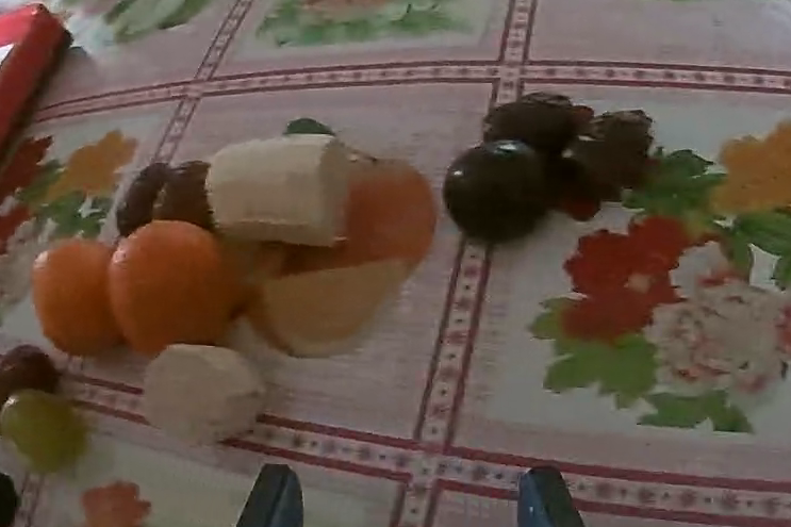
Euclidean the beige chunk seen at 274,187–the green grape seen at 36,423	10 cm.
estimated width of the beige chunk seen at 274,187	3 cm.
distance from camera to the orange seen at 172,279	16 cm.
